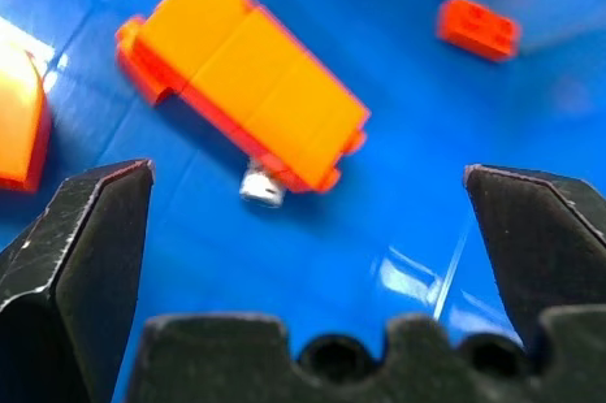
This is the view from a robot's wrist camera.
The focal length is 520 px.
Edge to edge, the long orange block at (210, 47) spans 3.4 centimeters.
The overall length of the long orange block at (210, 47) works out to 6.7 centimeters.
